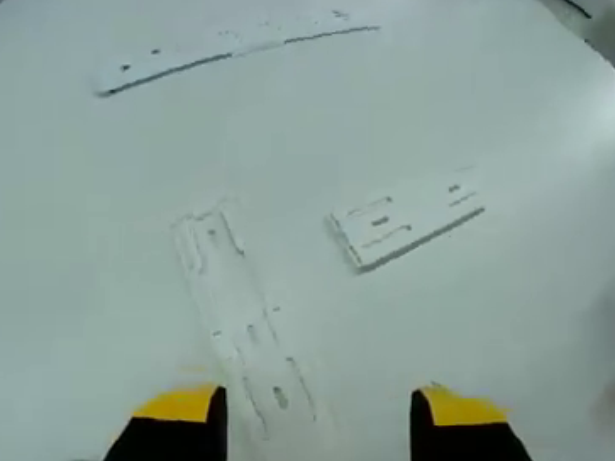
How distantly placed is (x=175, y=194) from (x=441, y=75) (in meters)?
0.19

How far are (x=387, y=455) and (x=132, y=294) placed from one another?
0.12 metres

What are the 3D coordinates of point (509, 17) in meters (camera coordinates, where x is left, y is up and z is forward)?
(-0.235, 0.246, 0.315)

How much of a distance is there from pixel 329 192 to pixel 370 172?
0.081 ft

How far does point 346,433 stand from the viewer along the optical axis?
0.373 feet

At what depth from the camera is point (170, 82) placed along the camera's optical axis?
20.3 centimetres

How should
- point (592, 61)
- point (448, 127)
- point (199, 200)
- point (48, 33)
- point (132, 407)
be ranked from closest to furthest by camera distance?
1. point (132, 407)
2. point (199, 200)
3. point (448, 127)
4. point (48, 33)
5. point (592, 61)

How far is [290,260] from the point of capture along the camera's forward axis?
14.8 centimetres

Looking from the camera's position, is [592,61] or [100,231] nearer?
[100,231]

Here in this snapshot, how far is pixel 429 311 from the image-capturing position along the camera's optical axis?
13.9 cm

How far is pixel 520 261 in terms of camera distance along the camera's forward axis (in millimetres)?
153

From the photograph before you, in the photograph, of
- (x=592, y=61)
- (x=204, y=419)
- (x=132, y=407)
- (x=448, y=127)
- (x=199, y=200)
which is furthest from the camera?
(x=592, y=61)

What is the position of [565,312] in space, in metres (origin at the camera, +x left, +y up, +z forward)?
(-0.127, -0.042, 0.140)

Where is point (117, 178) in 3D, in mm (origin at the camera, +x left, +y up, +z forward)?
(97, 26, 163)

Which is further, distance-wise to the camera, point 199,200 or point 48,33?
point 48,33

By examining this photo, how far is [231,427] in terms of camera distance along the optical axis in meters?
0.11

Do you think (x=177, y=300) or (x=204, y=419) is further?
(x=177, y=300)

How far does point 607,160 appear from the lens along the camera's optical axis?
20.3 centimetres

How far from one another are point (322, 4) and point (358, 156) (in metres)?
0.19

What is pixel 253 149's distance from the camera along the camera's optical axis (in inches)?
6.94

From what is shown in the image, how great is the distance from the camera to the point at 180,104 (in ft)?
0.63

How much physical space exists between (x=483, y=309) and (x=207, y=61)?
0.719 feet

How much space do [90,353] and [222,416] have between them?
0.215 feet
